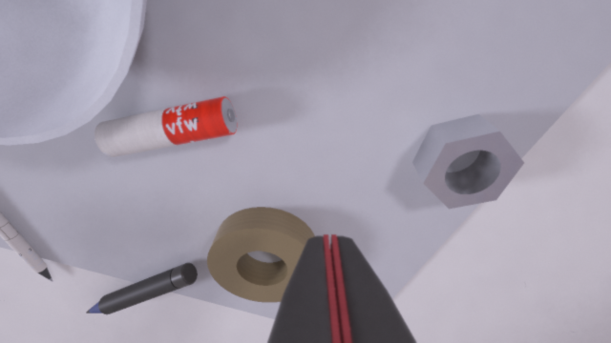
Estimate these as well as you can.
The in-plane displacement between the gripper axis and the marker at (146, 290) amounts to 12 cm left and 11 cm down.
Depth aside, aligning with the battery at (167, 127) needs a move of 7 cm left and 1 cm up.
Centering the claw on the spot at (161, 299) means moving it 12 cm left and 15 cm down.
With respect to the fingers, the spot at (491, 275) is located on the right.
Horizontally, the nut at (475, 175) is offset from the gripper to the right.
